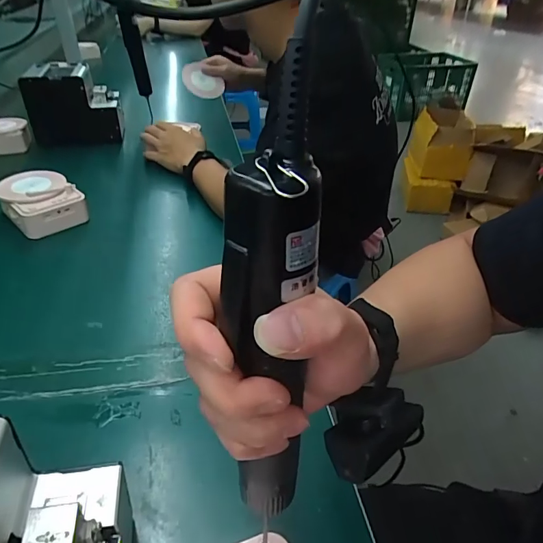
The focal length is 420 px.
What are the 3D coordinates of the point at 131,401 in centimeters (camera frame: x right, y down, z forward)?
(-13.8, 12.8, 41.9)

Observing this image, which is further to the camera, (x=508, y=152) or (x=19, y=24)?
(x=19, y=24)

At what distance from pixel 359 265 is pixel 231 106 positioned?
6.711 feet

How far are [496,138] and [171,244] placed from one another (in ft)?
6.787

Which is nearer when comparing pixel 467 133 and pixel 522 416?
pixel 522 416

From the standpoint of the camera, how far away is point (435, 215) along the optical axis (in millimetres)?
2256

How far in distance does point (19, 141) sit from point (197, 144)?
1.365 ft

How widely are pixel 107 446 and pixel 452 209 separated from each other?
85.37 inches

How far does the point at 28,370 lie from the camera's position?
0.439m

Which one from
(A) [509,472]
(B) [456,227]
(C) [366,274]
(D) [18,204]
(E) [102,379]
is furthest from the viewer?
(B) [456,227]

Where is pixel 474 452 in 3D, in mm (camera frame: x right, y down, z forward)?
(584, 520, 1250)

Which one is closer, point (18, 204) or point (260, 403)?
point (260, 403)

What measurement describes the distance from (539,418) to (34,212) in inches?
54.74

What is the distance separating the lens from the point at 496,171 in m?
2.004

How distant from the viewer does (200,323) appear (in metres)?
0.180

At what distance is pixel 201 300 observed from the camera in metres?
0.185

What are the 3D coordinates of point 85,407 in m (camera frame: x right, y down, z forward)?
(-0.180, 0.131, 0.411)

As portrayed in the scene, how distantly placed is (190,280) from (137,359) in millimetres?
308

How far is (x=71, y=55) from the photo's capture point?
50.52 inches

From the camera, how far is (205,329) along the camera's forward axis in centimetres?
17.9

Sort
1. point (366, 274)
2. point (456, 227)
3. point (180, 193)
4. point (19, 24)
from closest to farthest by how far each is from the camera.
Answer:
point (180, 193)
point (366, 274)
point (456, 227)
point (19, 24)

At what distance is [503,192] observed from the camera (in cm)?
194.1

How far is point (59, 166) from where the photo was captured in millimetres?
946
